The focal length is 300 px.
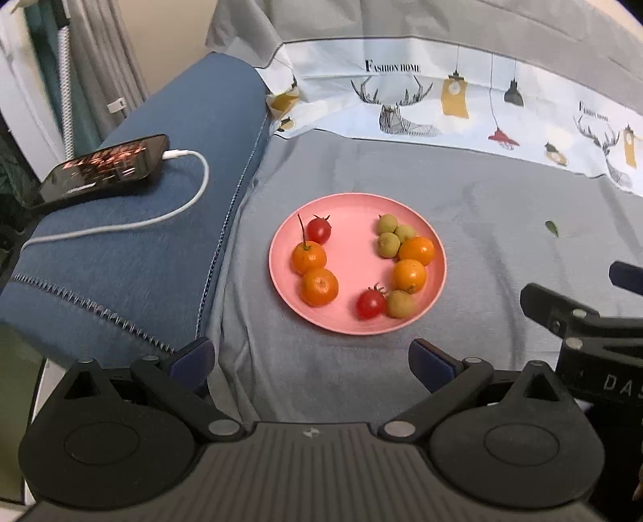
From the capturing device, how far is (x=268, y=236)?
0.362 m

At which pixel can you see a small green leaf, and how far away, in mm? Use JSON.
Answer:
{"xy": [551, 228], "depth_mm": 365}

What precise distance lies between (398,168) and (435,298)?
0.261 m

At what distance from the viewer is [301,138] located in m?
0.514

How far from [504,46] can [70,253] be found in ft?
2.833

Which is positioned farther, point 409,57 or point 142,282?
point 409,57

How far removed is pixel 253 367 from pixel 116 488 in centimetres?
24.4

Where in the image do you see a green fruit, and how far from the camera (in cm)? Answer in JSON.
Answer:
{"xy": [400, 304], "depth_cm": 28.9}

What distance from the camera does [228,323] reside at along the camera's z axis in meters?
0.295

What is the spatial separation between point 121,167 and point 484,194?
49.5cm

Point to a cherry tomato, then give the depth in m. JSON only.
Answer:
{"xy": [318, 229], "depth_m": 0.358}

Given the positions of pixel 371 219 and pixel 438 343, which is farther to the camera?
pixel 371 219

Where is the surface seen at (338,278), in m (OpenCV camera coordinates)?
(0.029, 0.012, 0.336)

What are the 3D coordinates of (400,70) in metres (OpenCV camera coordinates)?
(0.189, -0.433, 0.528)

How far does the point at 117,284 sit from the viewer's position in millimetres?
189

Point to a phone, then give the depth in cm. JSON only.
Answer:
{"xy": [105, 169], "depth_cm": 22.4}

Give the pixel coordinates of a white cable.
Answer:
[162, 218]

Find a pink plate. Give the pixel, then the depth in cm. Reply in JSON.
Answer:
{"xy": [354, 257], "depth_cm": 35.2}

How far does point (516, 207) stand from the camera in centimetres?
39.7

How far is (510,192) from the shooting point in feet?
1.370

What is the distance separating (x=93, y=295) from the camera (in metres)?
0.173

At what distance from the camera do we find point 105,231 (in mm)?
198

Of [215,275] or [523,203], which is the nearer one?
[215,275]
